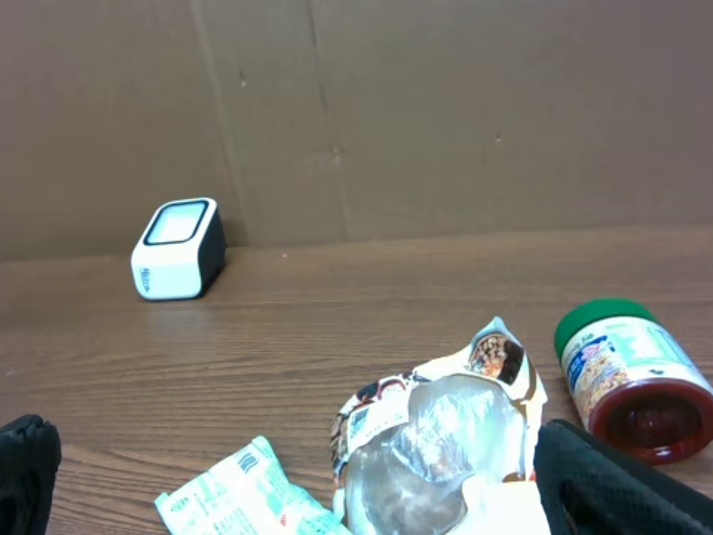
| camera depth of pixel (568, 185) | 57.4cm. |
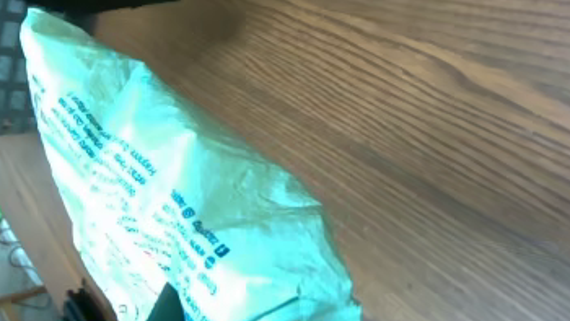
| camera depth of pixel (92, 284) | 56.5cm. |
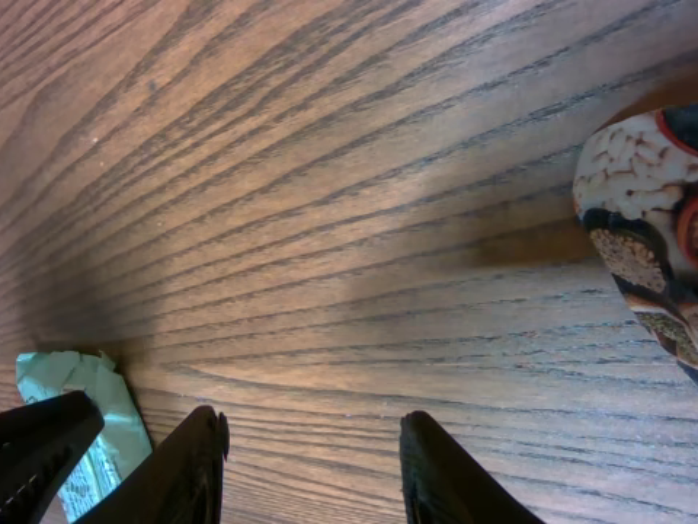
| camera depth of pixel (96, 347) | 21.8cm. |
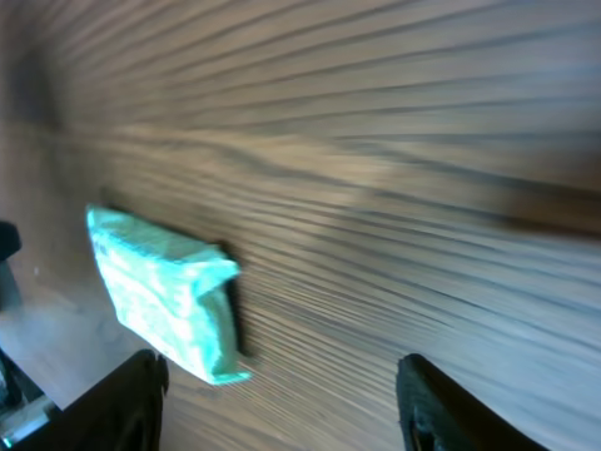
| camera depth of pixel (579, 350) | 11.1cm. |
